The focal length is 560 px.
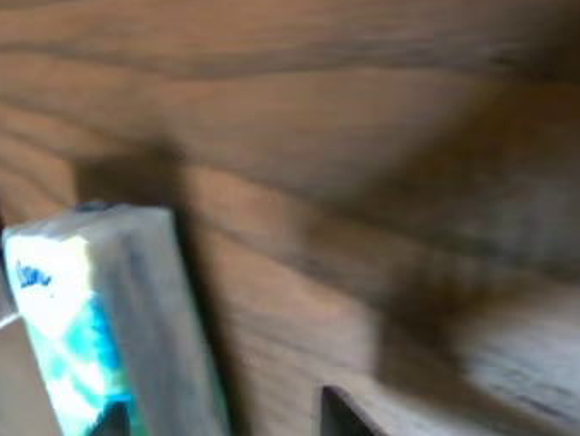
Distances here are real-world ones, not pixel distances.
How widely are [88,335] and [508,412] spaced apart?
78mm

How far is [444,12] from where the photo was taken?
0.241 feet

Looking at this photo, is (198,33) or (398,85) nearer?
(398,85)

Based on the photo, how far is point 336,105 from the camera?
8.9 cm

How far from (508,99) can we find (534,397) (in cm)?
4.2

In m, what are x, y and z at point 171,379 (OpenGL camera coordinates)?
(-0.027, -0.037, -0.123)

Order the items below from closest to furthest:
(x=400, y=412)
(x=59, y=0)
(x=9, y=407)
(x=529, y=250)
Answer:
(x=529, y=250) < (x=400, y=412) < (x=59, y=0) < (x=9, y=407)

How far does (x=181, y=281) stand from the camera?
12.5 centimetres

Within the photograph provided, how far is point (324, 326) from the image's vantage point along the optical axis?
10.7 cm

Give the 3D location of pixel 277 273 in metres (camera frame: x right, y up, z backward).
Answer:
(-0.003, -0.011, -0.111)

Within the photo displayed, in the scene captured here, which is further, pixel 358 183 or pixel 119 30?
pixel 119 30

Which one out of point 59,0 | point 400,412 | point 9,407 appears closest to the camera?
point 400,412

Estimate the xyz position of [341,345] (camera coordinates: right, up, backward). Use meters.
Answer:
(0.009, -0.024, -0.106)

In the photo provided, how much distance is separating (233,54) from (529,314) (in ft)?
0.204

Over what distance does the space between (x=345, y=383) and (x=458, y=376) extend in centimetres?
2.4

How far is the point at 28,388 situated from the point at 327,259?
0.758 feet

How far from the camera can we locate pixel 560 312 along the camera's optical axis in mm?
77

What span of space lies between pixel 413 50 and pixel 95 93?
0.085 metres

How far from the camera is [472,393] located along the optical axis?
9.1 centimetres

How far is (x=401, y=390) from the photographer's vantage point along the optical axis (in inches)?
3.92

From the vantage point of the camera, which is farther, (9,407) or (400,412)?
(9,407)

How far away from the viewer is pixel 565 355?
0.079 m

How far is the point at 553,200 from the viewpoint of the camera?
0.073 metres
